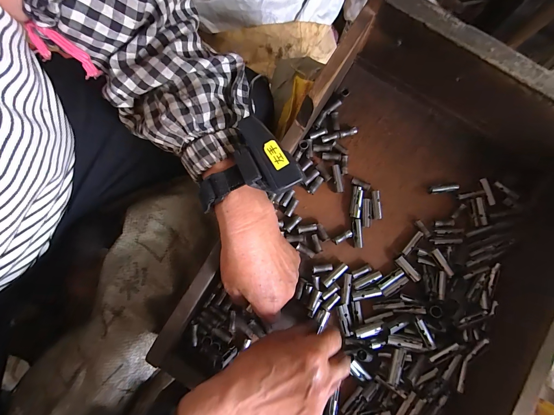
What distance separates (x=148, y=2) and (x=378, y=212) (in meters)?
0.314

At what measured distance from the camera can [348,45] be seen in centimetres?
28.7

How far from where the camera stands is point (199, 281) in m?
0.285

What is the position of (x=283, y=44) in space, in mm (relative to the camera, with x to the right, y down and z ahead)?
(14, -331, 549)

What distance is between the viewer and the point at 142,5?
0.698ft

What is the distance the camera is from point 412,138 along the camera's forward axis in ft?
1.208

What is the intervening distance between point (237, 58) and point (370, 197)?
0.225 meters

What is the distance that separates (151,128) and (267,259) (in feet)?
0.526

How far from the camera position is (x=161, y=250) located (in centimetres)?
33.5

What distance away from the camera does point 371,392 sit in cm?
30.8

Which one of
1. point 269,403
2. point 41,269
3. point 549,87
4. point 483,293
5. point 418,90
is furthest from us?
point 41,269

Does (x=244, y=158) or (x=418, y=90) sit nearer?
(x=244, y=158)

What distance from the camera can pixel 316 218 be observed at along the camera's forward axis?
35.3 centimetres

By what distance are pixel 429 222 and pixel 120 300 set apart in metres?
0.399

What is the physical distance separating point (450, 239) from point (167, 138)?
35.1 centimetres

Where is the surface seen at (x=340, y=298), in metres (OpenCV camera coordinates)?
(0.078, 0.111, 0.332)

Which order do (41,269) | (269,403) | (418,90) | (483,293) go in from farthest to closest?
(41,269) > (418,90) > (483,293) > (269,403)

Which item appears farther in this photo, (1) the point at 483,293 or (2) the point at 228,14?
(2) the point at 228,14

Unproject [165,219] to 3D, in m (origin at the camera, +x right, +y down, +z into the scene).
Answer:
(-0.142, 0.016, 0.343)

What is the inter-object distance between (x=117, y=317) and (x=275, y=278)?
203 millimetres

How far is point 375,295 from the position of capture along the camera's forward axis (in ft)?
1.090

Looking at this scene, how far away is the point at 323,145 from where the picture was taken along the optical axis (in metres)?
0.358

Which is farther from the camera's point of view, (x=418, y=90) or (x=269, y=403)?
(x=418, y=90)
